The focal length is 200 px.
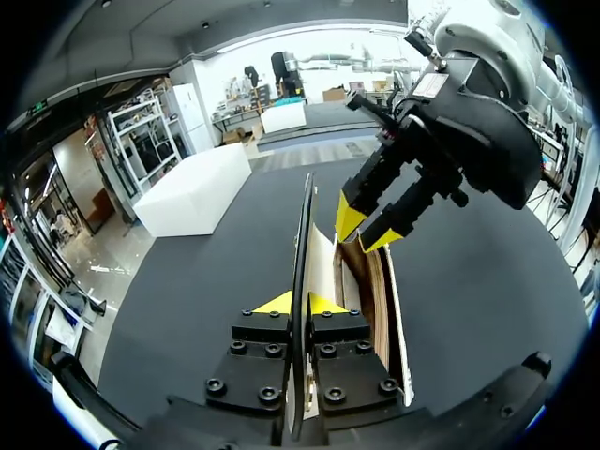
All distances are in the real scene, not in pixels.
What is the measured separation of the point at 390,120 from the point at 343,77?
518.6 cm

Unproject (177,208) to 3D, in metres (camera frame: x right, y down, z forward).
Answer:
(-0.340, -0.041, 0.478)

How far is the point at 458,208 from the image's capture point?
40.7cm

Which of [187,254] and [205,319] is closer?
[205,319]

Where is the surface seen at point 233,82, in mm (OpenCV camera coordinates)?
(-1724, -3708, 4035)

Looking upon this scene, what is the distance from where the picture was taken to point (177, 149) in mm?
3050

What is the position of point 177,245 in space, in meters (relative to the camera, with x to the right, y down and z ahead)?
(-0.375, 0.067, 0.526)

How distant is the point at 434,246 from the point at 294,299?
0.382 m

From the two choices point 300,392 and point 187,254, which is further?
point 187,254

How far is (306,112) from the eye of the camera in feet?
6.018

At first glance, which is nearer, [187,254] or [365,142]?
[187,254]

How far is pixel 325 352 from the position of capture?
0.063 metres

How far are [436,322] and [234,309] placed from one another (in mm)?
355

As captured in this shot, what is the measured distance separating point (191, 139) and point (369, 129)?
3.845 meters

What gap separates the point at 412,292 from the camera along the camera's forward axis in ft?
0.950

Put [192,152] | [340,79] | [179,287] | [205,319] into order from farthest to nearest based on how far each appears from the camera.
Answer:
[340,79] > [192,152] > [179,287] > [205,319]

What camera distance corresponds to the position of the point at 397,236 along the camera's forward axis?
157mm

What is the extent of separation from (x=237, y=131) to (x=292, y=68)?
3807mm

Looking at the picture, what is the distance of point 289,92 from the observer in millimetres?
3629

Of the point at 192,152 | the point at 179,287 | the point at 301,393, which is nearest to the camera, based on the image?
the point at 301,393

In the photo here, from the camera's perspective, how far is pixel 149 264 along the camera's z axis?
18.77 inches

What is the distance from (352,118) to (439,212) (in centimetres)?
119.9

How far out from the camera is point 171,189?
0.499 meters
